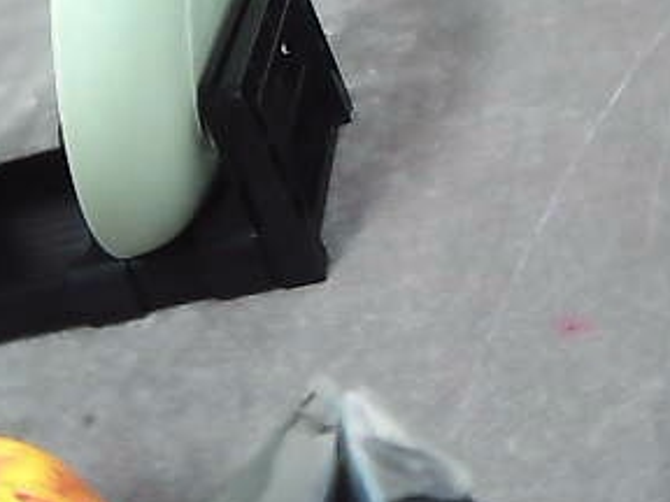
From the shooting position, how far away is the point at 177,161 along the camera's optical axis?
0.328 meters

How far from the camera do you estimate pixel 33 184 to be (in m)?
0.477

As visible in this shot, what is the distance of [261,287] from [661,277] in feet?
0.450

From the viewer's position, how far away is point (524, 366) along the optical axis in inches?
11.83

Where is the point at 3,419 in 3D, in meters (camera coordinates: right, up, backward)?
(-0.114, -0.058, -0.366)

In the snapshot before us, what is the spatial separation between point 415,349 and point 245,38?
0.120m

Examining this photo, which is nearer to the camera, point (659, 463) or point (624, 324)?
point (659, 463)

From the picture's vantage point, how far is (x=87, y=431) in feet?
1.135

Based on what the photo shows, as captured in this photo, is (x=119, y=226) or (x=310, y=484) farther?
(x=119, y=226)

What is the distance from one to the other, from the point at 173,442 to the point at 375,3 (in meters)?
0.284

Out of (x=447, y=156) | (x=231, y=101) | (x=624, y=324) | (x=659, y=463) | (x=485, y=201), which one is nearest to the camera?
(x=659, y=463)

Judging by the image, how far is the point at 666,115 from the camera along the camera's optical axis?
0.369 meters

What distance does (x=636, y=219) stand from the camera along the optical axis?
33.2 cm

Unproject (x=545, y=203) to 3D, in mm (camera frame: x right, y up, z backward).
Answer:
(71, 16, -354)

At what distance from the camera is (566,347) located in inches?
11.83

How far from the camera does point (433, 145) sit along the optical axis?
1.335ft

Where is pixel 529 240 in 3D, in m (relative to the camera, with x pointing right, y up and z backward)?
(0.064, 0.003, -0.342)

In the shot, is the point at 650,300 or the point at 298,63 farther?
the point at 298,63

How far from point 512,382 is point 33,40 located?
473 mm

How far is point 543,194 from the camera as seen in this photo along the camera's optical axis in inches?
14.10

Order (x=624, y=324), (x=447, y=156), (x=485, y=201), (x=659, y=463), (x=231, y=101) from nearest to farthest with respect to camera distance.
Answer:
(x=659, y=463)
(x=624, y=324)
(x=231, y=101)
(x=485, y=201)
(x=447, y=156)

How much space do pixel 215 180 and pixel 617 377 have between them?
155 mm

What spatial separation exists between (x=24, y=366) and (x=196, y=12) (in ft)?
0.491
